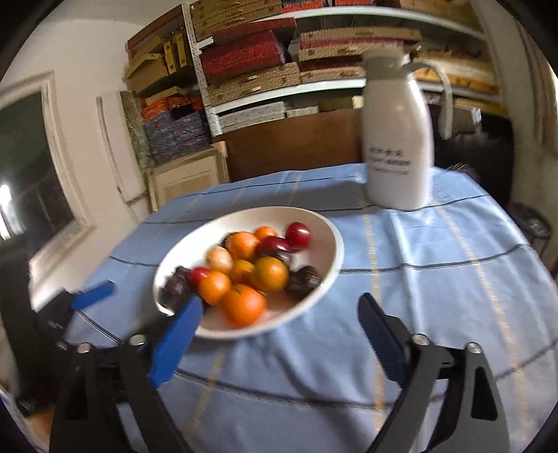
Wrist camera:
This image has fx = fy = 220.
Can the hand, opened 0.9 inches, get around the orange at (243, 304)?
No
The orange at (243, 304) or the white thermos jug: which one is nearer the camera?
The orange
What is the true 3D distance from the white thermos jug at (398, 153) to the orange at (243, 304)? Round it.
13 inches
Give the depth of the white oval plate relative to the camera. Round it.
11 inches
